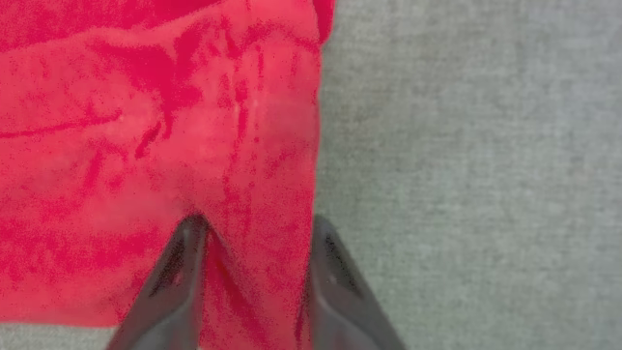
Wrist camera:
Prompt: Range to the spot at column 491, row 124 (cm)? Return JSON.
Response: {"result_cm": 12.7}

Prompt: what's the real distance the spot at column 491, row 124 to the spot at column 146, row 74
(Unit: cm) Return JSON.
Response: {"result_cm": 8.6}

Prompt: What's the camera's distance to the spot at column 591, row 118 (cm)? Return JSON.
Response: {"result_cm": 13.0}

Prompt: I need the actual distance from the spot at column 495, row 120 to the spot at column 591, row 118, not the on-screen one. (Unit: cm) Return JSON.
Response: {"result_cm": 2.5}

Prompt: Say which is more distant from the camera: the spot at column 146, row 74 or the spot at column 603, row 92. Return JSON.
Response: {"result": "spot at column 603, row 92"}

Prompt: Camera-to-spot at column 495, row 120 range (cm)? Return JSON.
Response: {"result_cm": 12.7}

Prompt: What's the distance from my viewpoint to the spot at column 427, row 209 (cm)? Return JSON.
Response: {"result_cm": 12.8}

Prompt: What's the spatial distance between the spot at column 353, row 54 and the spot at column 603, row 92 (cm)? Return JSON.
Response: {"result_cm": 6.4}

